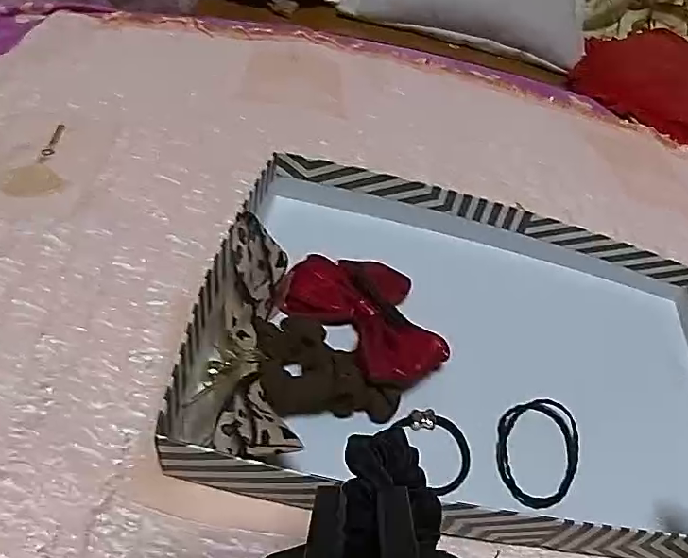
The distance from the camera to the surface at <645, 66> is 75 cm.
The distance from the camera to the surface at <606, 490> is 28 cm.
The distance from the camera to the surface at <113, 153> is 42 cm.
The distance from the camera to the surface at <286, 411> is 28 cm.
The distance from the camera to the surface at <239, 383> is 26 cm.
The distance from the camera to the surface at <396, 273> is 36 cm.
